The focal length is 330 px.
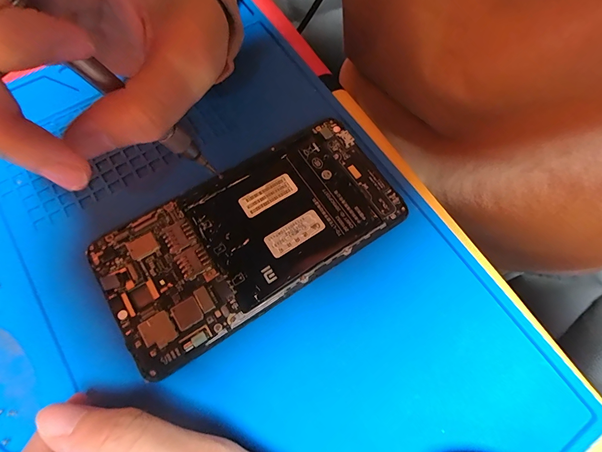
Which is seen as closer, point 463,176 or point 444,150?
point 463,176

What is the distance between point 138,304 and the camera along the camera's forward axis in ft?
0.500

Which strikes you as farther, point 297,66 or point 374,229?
point 297,66

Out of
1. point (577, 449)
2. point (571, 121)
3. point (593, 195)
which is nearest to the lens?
point (577, 449)

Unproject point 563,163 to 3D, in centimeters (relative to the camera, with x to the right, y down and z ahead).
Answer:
(14.5, -3.4, 18.3)

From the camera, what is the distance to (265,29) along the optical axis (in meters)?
0.219

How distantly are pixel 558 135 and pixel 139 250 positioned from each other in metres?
0.244

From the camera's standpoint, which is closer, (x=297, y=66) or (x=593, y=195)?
(x=593, y=195)

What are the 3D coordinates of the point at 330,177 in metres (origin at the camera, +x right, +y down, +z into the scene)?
(0.016, -0.026, 0.180)

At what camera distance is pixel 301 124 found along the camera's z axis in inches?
7.74

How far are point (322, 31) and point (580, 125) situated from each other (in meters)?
0.431

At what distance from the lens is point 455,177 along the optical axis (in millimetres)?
264

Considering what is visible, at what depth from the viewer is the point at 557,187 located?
180mm

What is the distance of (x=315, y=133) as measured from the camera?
189 mm

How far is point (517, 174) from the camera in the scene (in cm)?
21.0

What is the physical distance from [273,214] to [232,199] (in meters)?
0.023

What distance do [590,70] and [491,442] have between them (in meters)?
0.187

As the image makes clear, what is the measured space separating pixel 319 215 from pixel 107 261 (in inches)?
4.09

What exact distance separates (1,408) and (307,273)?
0.142m

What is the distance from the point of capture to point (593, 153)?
0.561ft

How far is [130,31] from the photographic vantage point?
0.114 meters

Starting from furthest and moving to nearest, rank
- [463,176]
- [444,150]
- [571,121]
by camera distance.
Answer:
[444,150], [463,176], [571,121]

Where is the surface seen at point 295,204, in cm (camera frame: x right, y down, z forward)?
(-0.3, -1.1, 17.4)
